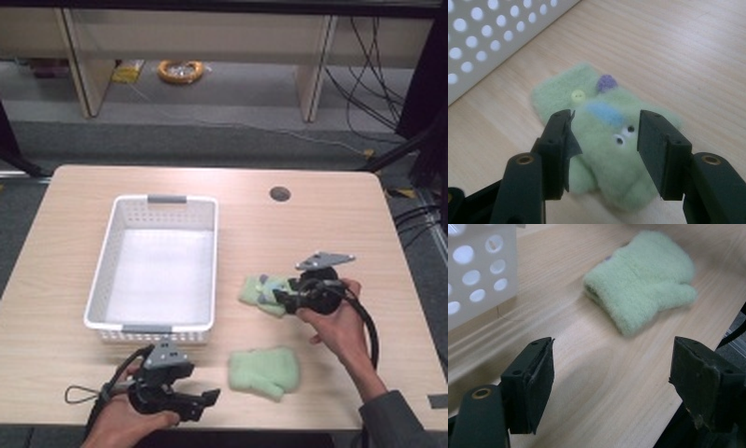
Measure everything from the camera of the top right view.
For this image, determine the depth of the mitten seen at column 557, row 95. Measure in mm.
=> Approx. 158 mm
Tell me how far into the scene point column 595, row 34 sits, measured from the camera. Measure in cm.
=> Approx. 20.9 cm
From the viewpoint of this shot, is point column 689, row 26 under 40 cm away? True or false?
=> True
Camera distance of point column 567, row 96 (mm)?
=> Approx. 158 mm
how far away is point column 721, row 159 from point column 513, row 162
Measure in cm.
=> Approx. 6.9 cm
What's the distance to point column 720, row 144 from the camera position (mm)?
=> Approx. 154 mm
